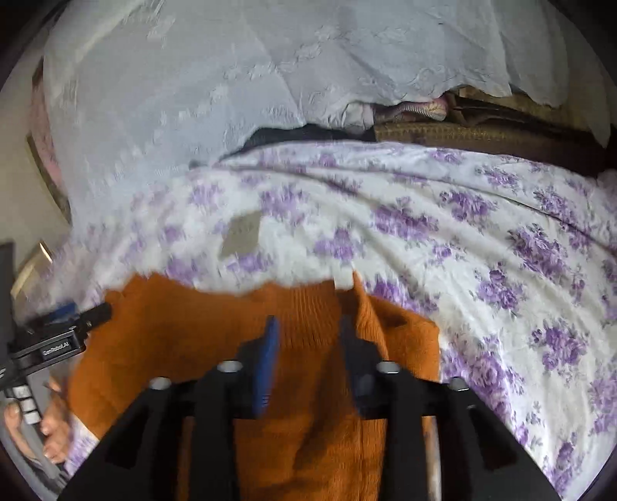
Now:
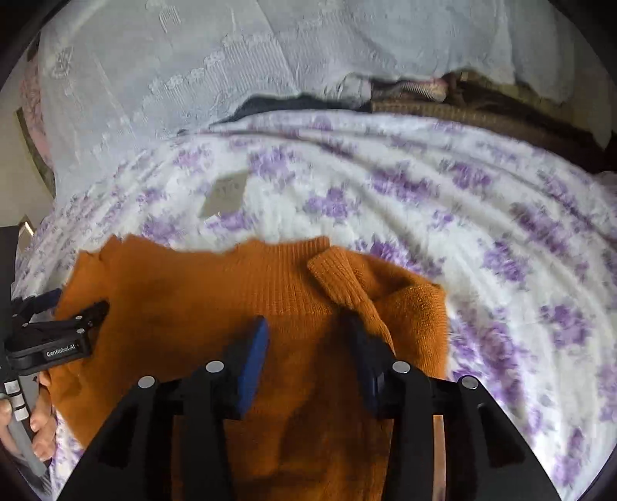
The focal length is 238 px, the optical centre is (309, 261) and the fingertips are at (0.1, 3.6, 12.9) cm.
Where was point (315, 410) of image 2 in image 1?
[321, 431]
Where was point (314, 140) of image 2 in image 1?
[320, 177]
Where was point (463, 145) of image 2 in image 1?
[461, 174]
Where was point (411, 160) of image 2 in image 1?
[411, 195]
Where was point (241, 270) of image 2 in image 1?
[261, 314]
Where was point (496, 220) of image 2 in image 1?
[492, 249]
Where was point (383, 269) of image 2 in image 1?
[383, 308]
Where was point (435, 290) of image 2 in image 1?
[429, 325]
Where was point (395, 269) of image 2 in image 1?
[394, 308]
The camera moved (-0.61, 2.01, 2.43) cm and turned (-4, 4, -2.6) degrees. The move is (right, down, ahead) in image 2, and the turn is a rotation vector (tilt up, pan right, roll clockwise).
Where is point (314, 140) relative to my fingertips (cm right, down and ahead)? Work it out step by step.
Same point in image 1: (320, 177)
Lens distortion: too large to triangulate
Depth ~ 27.2 cm
Right of the camera ~ 0.6 cm
Down from the camera ~ -15.3 cm
Offset = (right, down, depth) - fingertips = (0.6, -15.3, 27.2) - (0.1, 3.6, 12.9) = (0.5, -18.9, 14.3) cm
Is that point where the fingertips would close? no
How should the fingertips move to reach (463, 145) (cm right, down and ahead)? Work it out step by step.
Same point in image 1: (461, 174)
Lens distortion: too large to triangulate
Depth ~ 19.7 cm
Right of the camera ~ 16.8 cm
Down from the camera ~ -12.8 cm
Offset = (right, down, depth) - fingertips = (16.8, -12.8, 19.7) - (0.1, 3.6, 12.9) = (16.7, -16.4, 6.8) cm
Is that point where the fingertips would close? no
